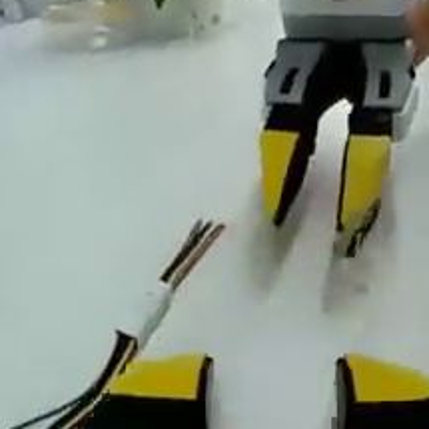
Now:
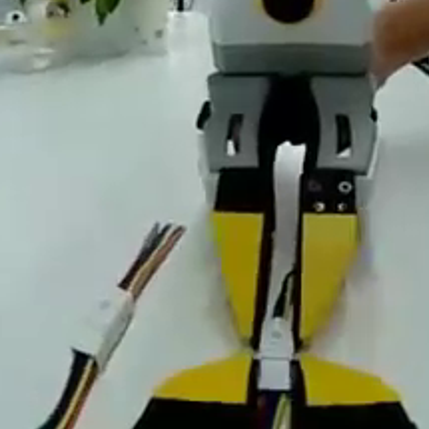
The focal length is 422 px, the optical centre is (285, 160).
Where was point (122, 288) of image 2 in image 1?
[163, 281]
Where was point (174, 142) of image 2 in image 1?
[223, 136]
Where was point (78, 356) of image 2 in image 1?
[121, 337]
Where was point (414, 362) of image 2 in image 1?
[410, 368]
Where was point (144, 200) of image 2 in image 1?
[191, 194]
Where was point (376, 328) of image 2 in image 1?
[383, 333]
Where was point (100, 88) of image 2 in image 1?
[155, 73]
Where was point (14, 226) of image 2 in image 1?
[70, 211]
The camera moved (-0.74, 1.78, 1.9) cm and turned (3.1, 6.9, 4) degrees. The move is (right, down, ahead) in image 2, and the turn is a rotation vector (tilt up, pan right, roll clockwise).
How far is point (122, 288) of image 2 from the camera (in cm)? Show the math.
In image 1: (163, 281)
Lens distortion: too large to triangulate
Depth by eye: about 16.1 cm
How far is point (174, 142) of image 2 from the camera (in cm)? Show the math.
In image 1: (223, 136)
Lens distortion: small
With the camera's turn undone = (223, 136) rotated by (-3.1, -6.9, -4) degrees = (169, 165)
Shift in y = 165 - 142 = 23 px
Pixels from centre = 165 - 160 = 5 px
Depth = (focal length * move down - pixels from centre * move ahead) / shift = (422 * 1.78 - 5 * 1.9) / 23 = (751.16 - 9.5) / 23 = 741.66 / 23 = 32.2 cm
